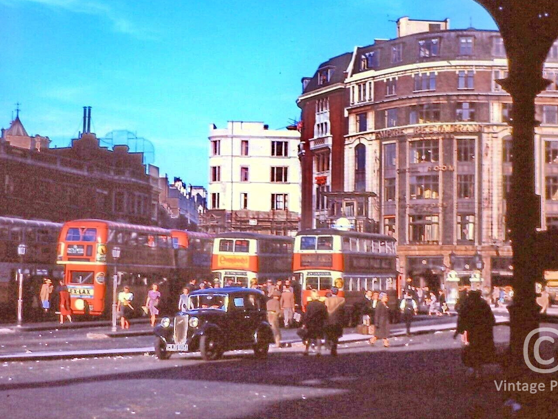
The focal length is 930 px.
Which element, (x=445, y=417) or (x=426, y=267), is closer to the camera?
(x=445, y=417)

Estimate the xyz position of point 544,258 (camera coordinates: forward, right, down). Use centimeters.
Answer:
(897, 256, 47)

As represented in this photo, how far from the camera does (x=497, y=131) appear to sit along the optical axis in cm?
7048

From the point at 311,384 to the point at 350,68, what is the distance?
64096 mm

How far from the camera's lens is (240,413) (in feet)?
41.0

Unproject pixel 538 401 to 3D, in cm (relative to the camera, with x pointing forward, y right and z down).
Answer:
(999, 278, 205)

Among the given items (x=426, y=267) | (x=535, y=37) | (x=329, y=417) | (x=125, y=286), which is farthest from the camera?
(x=426, y=267)

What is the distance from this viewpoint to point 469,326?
1705 cm

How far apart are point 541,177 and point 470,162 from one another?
17.8 feet

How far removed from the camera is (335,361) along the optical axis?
22191 millimetres

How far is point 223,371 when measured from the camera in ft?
62.1

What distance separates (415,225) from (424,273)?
3666 millimetres

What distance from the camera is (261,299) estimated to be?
23831mm

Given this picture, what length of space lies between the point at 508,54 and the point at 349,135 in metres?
68.1

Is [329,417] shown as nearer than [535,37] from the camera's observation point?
No

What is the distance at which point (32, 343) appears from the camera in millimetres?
26739

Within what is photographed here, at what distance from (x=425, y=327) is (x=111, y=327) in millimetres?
13390

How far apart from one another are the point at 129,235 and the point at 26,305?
24.1 feet

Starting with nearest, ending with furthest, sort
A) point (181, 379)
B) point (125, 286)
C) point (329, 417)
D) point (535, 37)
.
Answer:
point (535, 37) < point (329, 417) < point (181, 379) < point (125, 286)

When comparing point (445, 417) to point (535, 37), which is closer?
point (535, 37)

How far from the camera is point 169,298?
42724 millimetres

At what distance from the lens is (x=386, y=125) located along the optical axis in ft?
245

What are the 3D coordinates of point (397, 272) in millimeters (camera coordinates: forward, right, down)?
(46802, 5955, 3153)
